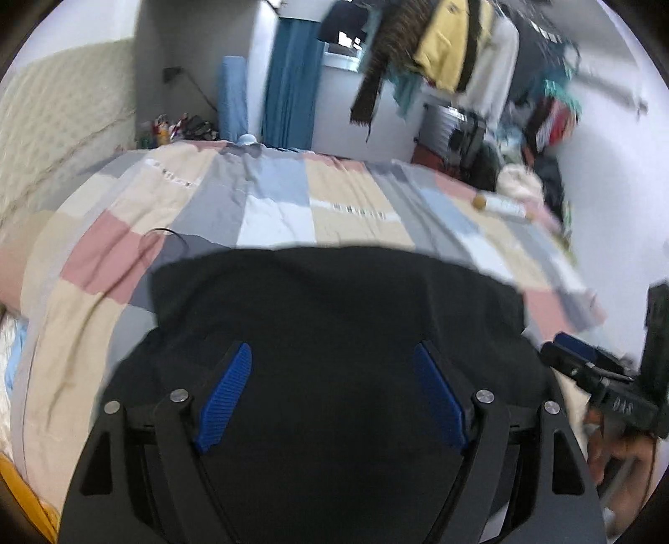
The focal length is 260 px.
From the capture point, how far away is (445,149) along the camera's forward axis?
1.645m

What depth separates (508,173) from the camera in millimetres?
1504

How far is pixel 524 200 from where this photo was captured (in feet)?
4.663

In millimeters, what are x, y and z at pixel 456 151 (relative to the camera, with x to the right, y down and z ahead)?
(928, -917, 1579)

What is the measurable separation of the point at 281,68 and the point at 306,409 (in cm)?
204.2

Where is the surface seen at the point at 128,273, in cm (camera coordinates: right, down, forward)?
(-36.3, -0.5, 35.6)

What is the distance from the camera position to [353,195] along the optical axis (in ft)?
2.197

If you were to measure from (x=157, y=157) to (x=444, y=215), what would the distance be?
826 mm

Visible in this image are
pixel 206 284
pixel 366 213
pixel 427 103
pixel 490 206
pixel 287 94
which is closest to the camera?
pixel 206 284

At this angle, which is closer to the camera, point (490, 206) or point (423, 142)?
point (490, 206)

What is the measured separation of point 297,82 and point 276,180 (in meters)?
1.482

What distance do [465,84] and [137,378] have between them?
142.6 cm

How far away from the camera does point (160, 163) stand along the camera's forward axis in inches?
20.37

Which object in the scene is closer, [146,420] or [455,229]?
[146,420]

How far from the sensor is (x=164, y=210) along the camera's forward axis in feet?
1.564

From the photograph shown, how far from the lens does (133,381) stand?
0.143m

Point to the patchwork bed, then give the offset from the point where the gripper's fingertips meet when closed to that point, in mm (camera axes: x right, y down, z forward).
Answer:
(276, 200), offset (-130, -213, 451)

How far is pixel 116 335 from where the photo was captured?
0.888 feet
